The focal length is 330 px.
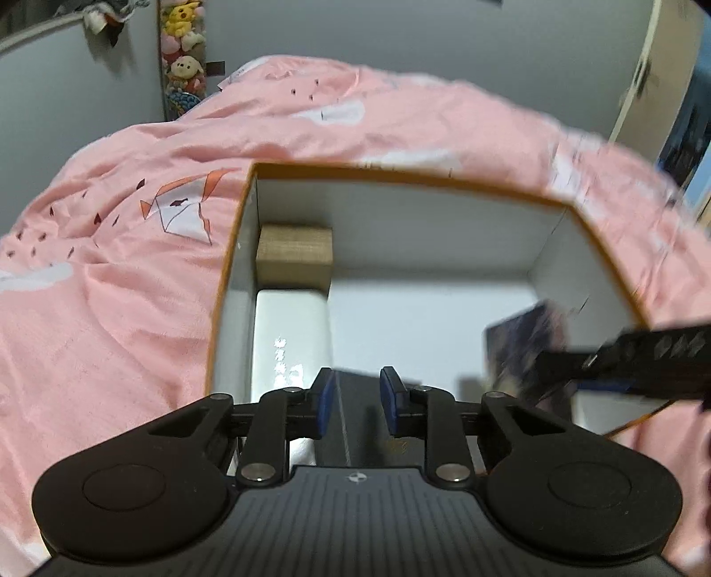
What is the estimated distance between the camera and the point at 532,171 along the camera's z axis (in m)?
0.391

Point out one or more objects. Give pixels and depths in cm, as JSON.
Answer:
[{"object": "white box", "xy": [291, 328], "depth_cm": 23.8}, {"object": "small brown carton", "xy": [293, 251], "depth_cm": 24.5}, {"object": "pink duvet", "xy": [111, 289], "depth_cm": 20.3}]

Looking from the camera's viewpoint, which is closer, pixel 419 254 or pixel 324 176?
pixel 324 176

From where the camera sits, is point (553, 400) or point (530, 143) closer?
point (553, 400)

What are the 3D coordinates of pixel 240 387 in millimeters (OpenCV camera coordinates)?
(-68, 53, 182)

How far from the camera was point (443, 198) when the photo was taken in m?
0.261

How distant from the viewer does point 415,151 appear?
1.296ft

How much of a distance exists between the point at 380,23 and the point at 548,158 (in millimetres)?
1472

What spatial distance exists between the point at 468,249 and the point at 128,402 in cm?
30.5

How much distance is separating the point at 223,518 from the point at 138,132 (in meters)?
0.517

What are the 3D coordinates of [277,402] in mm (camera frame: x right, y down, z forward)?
(-23, 31, 93)

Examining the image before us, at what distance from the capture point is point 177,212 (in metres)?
0.268

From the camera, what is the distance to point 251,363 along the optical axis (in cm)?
21.9

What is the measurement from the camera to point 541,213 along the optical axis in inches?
10.92

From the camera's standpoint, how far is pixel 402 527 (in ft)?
0.152

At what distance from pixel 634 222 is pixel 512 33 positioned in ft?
4.768

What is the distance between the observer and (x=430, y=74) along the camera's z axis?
1.466 meters
